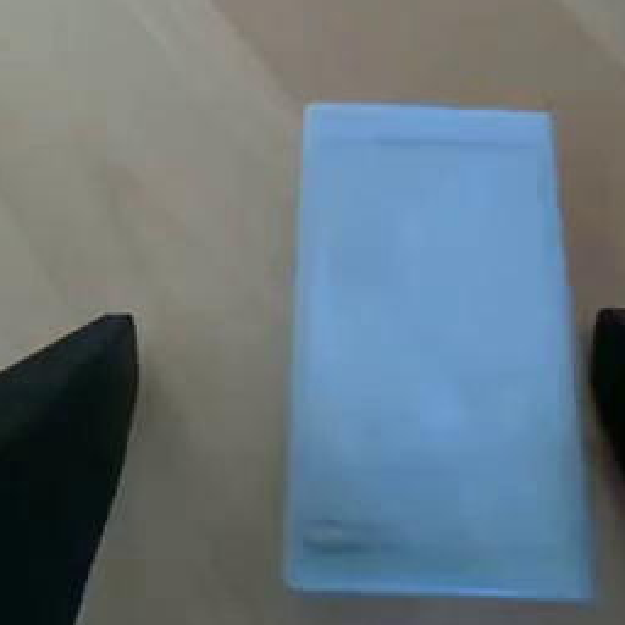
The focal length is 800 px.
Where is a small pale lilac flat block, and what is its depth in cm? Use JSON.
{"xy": [438, 345], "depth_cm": 9.8}
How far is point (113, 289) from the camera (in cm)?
11.7
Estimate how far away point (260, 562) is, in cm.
10.1
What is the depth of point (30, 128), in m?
0.13
